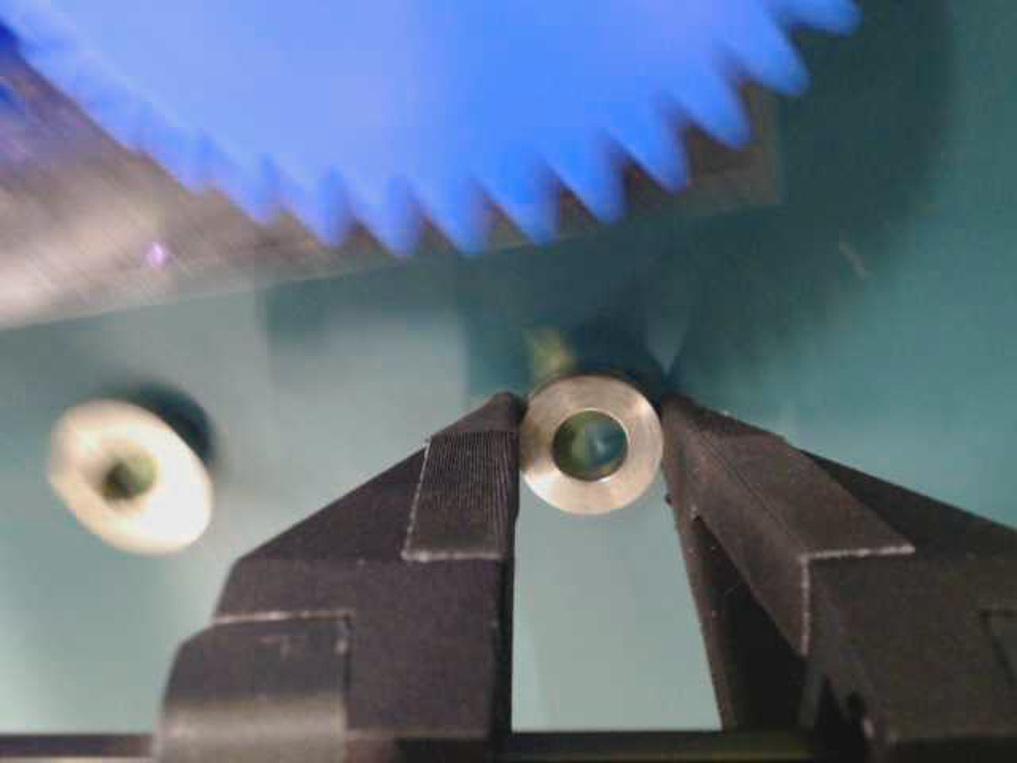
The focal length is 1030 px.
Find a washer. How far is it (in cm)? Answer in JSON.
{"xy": [591, 441], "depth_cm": 16.8}
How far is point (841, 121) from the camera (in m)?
0.160
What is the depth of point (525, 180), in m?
0.098
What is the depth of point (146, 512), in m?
0.183
